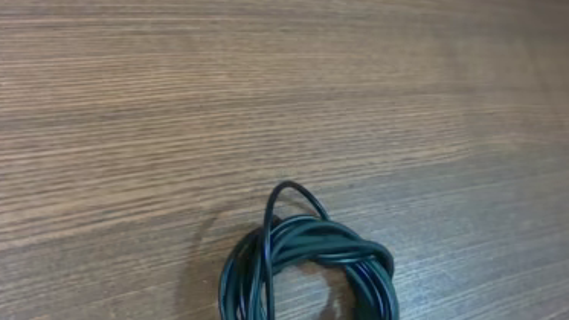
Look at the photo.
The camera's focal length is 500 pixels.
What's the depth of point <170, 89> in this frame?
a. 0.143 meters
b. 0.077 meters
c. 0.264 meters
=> c
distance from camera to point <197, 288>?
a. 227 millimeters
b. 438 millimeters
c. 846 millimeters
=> a
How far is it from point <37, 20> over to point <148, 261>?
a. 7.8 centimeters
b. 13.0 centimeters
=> b
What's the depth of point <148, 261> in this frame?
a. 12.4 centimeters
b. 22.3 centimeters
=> b
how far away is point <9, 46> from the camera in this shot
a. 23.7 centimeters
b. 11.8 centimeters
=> a
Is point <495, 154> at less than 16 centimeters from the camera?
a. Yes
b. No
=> b
